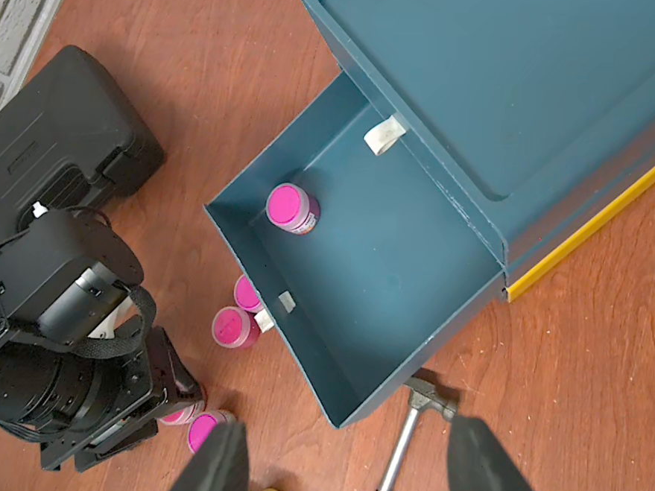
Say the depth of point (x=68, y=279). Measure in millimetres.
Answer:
286 mm
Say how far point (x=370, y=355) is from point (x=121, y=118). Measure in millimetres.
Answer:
361 mm
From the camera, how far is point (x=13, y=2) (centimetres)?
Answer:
74.0 cm
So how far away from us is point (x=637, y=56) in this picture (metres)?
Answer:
0.216 m
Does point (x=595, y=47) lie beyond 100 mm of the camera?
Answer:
yes
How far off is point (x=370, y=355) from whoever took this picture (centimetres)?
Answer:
39.1 cm
